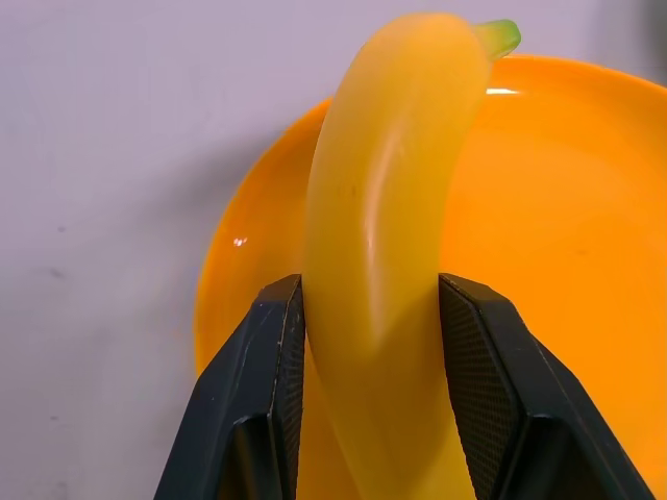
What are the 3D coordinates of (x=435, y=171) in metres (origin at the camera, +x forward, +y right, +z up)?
(0.099, 0.024, 0.020)

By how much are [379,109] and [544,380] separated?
6.4 cm

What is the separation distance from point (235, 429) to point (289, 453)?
0.015 meters

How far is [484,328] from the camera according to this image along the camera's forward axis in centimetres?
7.2

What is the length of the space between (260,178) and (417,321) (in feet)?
0.297

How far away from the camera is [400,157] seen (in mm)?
92

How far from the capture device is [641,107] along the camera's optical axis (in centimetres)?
15.0

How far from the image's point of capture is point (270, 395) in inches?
2.42

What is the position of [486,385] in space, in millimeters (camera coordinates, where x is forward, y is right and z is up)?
(69, 26, -23)

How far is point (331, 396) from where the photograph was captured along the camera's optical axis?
0.091 metres

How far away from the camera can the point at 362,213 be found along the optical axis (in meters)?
0.087

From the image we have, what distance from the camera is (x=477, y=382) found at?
72 millimetres

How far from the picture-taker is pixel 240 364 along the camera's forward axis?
6.7cm

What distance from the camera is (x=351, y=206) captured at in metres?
0.088

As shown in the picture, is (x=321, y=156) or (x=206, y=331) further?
(x=206, y=331)

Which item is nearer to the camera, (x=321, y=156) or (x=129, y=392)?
(x=321, y=156)

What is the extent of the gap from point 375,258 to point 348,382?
0.087 feet

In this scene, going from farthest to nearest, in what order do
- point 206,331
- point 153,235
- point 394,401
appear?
point 153,235 → point 206,331 → point 394,401

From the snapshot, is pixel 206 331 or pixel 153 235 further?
pixel 153 235

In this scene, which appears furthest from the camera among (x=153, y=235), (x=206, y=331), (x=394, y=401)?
(x=153, y=235)

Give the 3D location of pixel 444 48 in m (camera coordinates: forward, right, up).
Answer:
(0.103, 0.028, 0.052)

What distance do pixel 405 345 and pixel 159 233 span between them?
0.125 m
